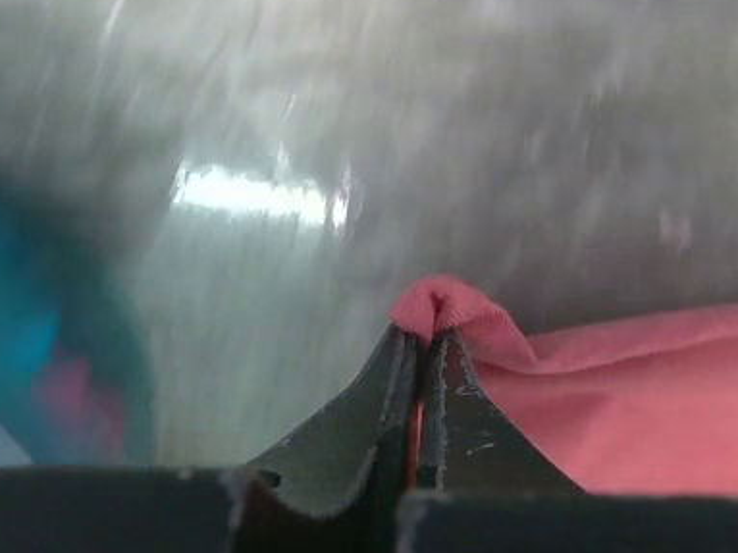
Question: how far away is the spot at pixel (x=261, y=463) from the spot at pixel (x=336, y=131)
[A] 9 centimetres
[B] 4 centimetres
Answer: [A]

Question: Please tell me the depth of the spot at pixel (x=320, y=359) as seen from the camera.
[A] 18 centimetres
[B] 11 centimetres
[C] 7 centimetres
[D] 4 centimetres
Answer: [A]

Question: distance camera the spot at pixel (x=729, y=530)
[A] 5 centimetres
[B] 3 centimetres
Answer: [B]

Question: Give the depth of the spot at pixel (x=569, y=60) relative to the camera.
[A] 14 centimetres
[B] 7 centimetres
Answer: [A]

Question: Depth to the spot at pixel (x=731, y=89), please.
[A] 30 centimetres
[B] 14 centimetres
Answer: [B]

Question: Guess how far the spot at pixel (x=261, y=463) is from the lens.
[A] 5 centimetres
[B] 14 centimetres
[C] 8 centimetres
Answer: [C]

